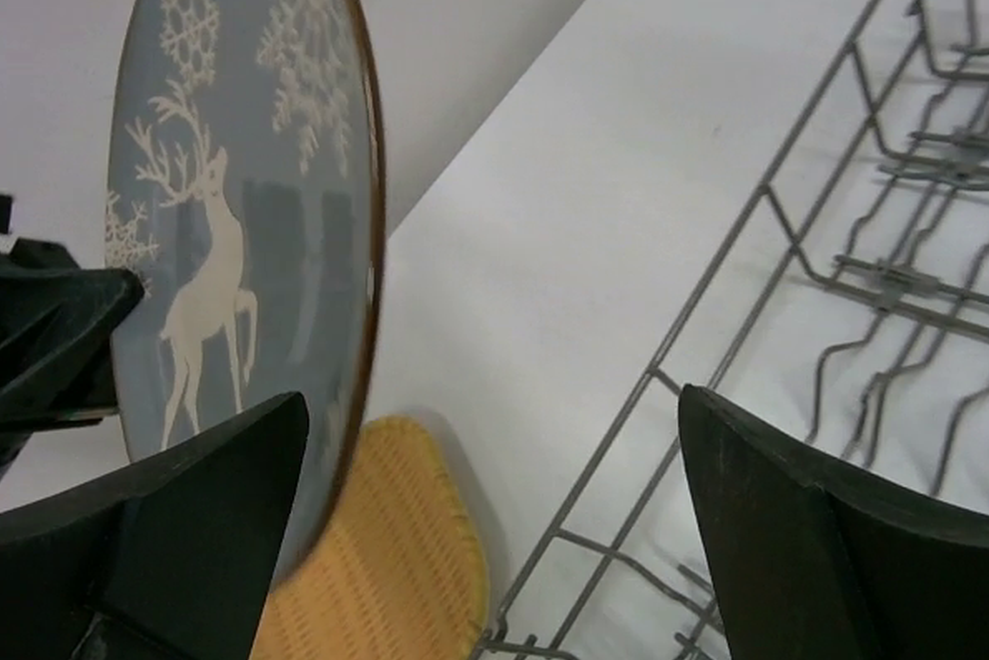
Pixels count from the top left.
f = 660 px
Query: If the camera image were accidentally flipped horizontally twice, which side of the gripper would the deer at 206,306 be on, left or right?
Result: Left.
Query: To slip past the grey-brown round deer-patterned plate at 233,127 without contact, should the gripper travel along the right or left part of the frame?
Result: Right.
Query: If the gripper and the deer at 206,306 were listed in the camera's left-to-right order, would the deer at 206,306 come first?
Result: Yes.
